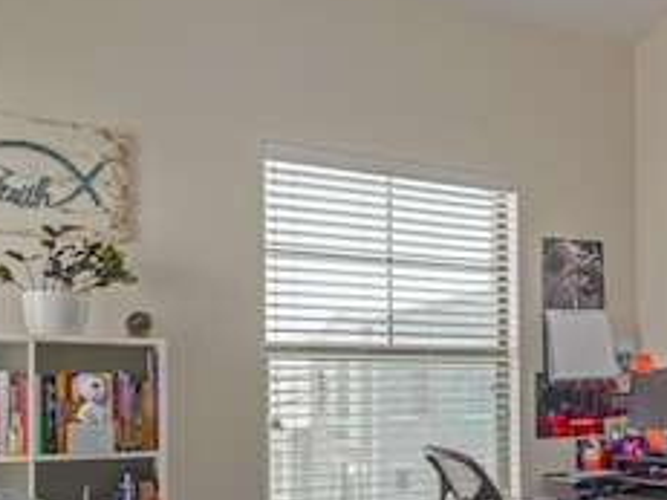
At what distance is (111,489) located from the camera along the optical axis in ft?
10.6

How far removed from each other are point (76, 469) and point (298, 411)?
831mm

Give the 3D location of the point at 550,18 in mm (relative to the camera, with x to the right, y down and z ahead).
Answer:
(1030, -1080, 4099)

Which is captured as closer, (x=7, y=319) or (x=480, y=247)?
(x=7, y=319)

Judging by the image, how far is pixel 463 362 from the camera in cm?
386

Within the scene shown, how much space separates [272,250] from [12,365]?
3.29ft

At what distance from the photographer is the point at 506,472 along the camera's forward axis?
3.82 meters

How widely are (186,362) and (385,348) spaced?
0.83 metres

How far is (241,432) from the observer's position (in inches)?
136

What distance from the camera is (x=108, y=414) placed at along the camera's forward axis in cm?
310

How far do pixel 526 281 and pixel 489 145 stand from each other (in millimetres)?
641

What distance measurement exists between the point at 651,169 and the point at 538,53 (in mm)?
777

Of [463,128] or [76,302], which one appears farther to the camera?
[463,128]

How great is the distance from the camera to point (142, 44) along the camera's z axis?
3.59 metres

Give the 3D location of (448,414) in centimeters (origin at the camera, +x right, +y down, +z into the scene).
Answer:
(52, 74, 380)

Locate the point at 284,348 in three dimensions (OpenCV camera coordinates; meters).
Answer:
(-0.18, 0.41, 3.60)

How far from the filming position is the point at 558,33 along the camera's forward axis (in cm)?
419

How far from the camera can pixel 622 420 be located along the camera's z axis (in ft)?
12.9

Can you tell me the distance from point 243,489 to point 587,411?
1630 mm

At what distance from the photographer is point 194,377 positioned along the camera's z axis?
3.42m

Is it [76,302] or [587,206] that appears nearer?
[76,302]
